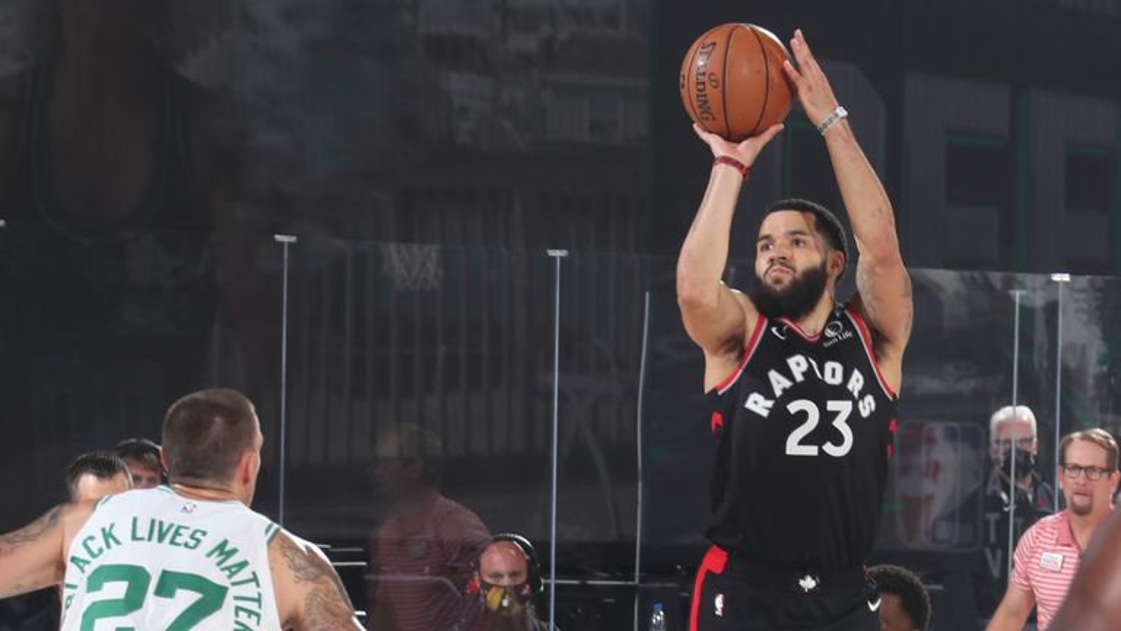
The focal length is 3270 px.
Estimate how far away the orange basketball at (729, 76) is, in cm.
857.8
